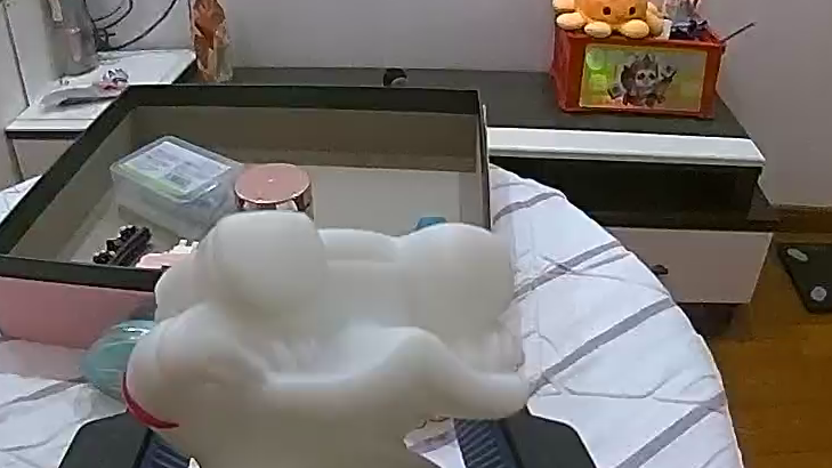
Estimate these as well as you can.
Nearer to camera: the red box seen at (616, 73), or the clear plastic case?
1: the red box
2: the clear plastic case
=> 2: the clear plastic case
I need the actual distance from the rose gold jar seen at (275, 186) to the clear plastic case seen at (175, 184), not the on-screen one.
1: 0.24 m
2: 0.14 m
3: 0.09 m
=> 3: 0.09 m
